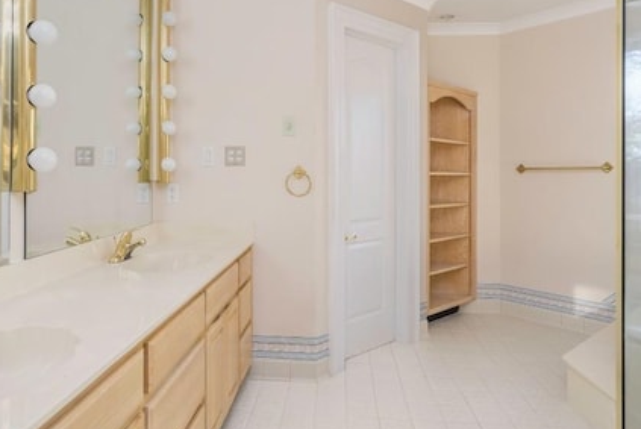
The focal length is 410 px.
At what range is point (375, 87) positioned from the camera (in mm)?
2691

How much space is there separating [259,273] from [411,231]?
1094 millimetres

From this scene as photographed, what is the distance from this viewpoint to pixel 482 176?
3.57 m

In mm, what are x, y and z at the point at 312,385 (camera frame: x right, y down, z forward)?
(-51, 932, 2309)

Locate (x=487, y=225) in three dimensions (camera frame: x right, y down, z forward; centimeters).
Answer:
(140, 8, 360)

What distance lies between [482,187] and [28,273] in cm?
328

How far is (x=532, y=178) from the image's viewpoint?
340cm

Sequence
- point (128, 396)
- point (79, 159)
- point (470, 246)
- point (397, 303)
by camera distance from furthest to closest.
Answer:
point (470, 246), point (397, 303), point (79, 159), point (128, 396)

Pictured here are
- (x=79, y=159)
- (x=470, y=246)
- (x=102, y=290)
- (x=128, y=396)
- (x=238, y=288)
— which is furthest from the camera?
(x=470, y=246)

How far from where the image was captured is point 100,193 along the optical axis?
180cm

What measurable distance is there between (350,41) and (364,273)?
148 centimetres

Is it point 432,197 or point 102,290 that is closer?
point 102,290

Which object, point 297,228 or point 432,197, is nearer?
point 297,228

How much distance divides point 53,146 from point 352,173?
1.67 metres

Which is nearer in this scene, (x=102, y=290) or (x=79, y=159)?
(x=102, y=290)

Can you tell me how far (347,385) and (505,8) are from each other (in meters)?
2.93

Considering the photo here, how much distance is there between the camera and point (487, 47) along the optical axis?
3.49m

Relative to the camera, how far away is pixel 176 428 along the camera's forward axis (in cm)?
122

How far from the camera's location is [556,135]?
328 cm

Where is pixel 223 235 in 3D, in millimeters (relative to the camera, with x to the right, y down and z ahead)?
(-560, 117, 2318)

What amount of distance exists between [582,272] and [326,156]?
2.25m

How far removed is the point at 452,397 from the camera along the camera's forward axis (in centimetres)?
224

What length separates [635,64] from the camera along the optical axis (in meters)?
1.36
